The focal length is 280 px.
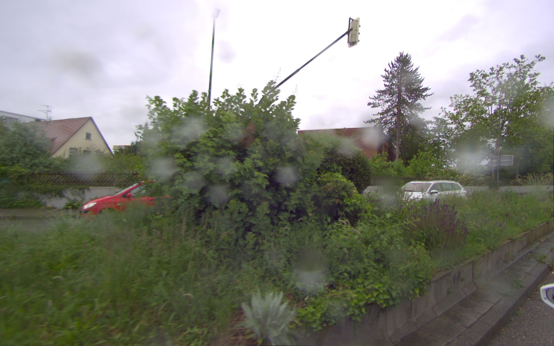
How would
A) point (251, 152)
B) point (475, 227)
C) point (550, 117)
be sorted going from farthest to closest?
point (550, 117) → point (475, 227) → point (251, 152)

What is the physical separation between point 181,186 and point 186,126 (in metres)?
0.74

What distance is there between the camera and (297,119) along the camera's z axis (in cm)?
408

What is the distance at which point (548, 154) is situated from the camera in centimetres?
3718

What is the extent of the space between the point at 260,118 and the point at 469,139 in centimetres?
4307

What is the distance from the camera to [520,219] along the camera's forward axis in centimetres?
616

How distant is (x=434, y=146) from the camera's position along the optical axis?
133ft

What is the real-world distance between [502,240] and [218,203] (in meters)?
4.71

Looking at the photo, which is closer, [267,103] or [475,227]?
[267,103]

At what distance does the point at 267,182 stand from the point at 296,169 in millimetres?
517

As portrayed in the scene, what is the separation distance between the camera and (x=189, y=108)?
3.56 meters

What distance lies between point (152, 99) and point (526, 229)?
7461 mm

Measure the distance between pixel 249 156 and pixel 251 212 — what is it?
2.07 feet

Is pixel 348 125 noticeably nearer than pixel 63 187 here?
No

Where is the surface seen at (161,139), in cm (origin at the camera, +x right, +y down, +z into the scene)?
(-160, -46, 385)

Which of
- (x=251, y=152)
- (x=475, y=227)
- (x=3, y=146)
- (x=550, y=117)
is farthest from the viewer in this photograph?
(x=550, y=117)

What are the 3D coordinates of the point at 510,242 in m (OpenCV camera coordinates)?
(4.11, 1.16, 5.05)

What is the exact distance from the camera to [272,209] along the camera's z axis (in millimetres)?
3637

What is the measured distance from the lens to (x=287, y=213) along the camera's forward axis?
393 cm

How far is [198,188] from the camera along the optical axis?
3.24 meters

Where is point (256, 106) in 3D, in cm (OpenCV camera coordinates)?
(-36, -106, 456)

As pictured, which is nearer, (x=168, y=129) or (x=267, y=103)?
(x=168, y=129)

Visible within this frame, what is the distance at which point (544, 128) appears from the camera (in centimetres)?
3373
